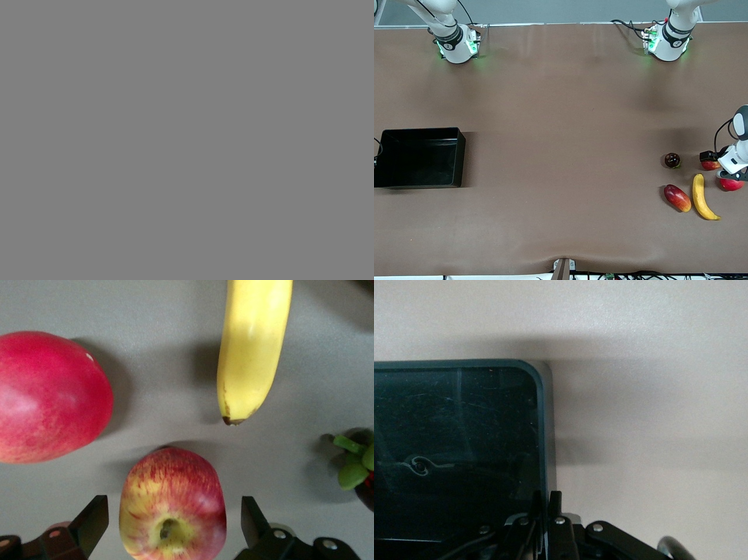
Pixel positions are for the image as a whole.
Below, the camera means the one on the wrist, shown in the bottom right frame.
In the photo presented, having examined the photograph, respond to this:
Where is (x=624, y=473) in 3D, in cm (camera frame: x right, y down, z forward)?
(6.5, 5.5, 23.7)

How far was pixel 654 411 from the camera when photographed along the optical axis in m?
0.214

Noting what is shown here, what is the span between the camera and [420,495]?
26.0 cm

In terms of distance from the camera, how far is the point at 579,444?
231 mm

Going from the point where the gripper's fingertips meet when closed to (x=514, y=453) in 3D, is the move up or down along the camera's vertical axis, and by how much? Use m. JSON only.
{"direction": "up", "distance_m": 0.026}

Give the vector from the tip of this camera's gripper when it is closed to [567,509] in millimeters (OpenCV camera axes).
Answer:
(17, 42, 94)

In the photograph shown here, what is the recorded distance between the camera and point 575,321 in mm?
193

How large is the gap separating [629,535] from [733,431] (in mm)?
178

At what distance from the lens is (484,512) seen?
26.1 cm

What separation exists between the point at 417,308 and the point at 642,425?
0.232 metres

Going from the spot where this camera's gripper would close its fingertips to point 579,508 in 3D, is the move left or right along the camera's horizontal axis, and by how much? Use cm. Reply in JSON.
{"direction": "right", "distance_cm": 3.0}

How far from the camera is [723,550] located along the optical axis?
25.9 centimetres

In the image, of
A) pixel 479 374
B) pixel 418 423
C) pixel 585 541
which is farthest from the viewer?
pixel 418 423

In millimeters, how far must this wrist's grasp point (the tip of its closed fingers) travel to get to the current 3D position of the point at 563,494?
91

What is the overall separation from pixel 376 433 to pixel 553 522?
230 mm

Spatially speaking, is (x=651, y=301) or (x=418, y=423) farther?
(x=418, y=423)

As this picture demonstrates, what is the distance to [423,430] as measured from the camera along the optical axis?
233 millimetres

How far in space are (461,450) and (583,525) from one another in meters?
0.162

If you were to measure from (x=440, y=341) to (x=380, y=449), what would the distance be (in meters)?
0.139

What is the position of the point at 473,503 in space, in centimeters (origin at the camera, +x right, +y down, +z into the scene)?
(-10.2, 9.5, 25.9)

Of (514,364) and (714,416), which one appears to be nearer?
(514,364)

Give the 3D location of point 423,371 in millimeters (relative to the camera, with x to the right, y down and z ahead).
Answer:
(-131, -47, 210)

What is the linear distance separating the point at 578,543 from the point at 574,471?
135mm

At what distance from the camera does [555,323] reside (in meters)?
0.195

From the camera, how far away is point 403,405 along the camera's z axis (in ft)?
0.737

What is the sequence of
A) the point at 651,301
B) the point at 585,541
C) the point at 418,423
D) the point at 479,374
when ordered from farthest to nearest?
the point at 418,423
the point at 479,374
the point at 651,301
the point at 585,541

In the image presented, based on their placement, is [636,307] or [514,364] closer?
[514,364]
